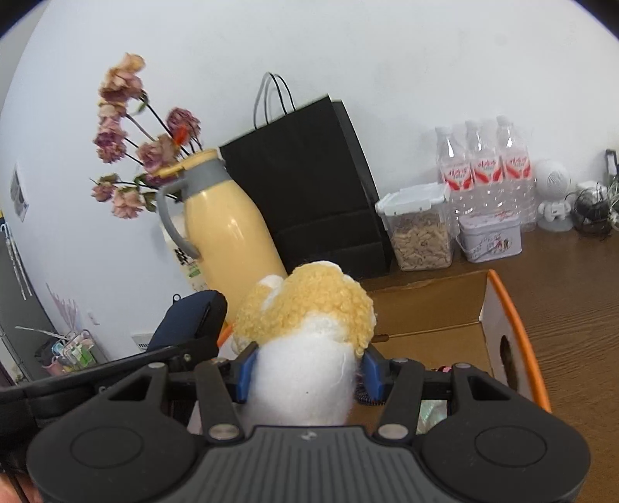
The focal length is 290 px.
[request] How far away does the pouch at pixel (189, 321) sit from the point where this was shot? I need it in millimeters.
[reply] Estimated at 204 millimeters.
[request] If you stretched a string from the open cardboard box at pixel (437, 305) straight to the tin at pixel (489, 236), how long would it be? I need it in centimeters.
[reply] Best guess: 19.5 centimeters.
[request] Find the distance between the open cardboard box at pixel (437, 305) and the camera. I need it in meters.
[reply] Looks like 0.306 meters.
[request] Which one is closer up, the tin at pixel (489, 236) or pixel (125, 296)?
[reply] That's the tin at pixel (489, 236).
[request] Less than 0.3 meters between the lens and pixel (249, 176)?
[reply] no
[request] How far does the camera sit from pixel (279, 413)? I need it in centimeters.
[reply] I'd say 9.6 centimeters.
